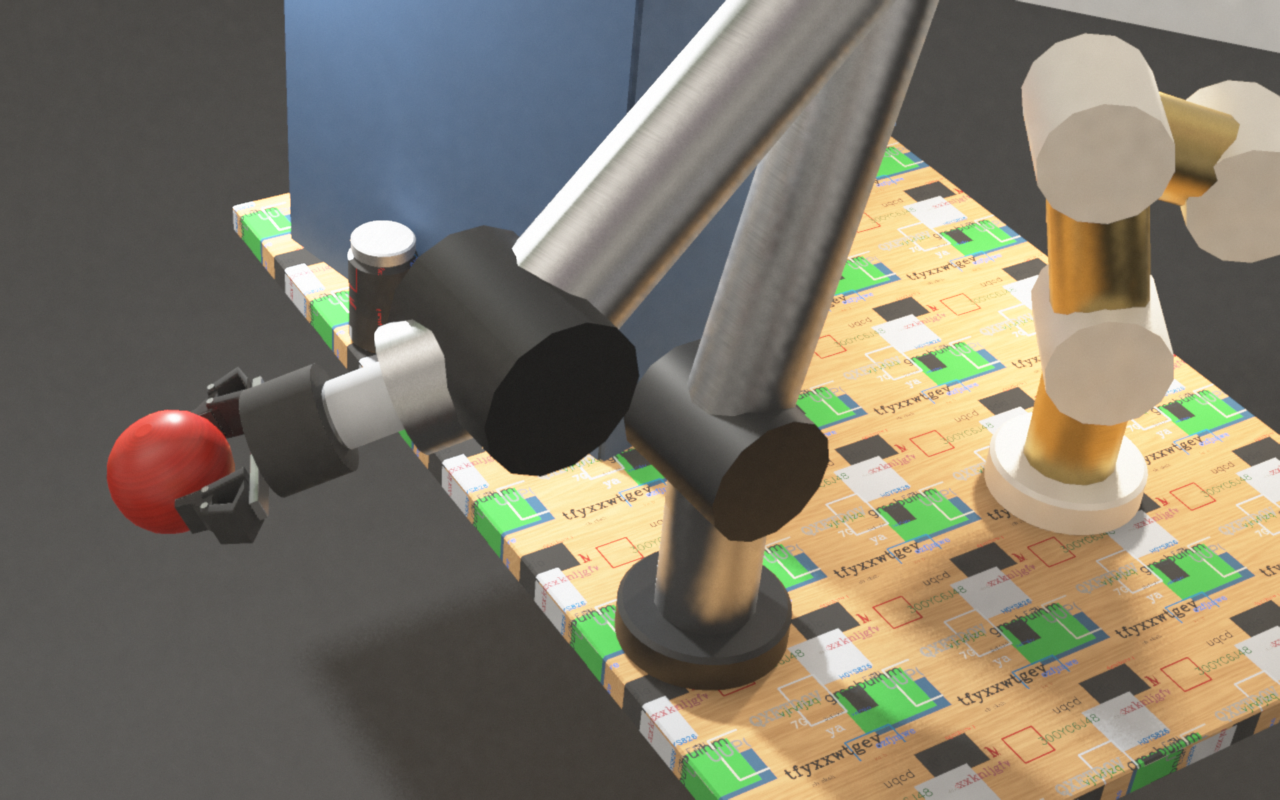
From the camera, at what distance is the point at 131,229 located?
325.5 centimetres

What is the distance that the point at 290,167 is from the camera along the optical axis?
201.2 cm

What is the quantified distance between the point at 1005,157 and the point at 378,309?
1989 mm

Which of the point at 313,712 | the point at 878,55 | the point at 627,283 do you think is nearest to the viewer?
the point at 627,283

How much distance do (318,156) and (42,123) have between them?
1685 millimetres

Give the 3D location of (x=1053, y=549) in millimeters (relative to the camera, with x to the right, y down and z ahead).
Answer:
(349, 126, 1775)

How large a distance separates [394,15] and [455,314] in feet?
2.160

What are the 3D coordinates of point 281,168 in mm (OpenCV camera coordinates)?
(-585, -378, 3432)

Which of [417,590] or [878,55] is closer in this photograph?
[878,55]

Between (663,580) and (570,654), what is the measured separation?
99.9 cm

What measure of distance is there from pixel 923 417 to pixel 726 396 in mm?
467

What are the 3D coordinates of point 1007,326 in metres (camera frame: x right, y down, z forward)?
(0.356, -0.071, 2.037)

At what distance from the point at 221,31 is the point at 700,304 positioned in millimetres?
2215

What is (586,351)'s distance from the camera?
119.3cm

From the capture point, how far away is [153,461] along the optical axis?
1224 millimetres

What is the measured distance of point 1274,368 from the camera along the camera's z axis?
3.193 metres

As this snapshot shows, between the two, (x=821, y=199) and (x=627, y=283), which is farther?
(x=821, y=199)

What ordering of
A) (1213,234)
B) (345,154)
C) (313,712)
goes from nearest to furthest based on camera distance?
(1213,234) < (345,154) < (313,712)

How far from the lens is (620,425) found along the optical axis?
1.813 meters

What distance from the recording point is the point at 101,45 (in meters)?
3.714

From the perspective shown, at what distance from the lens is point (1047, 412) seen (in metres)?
1.768

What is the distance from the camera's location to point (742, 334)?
1.462 metres
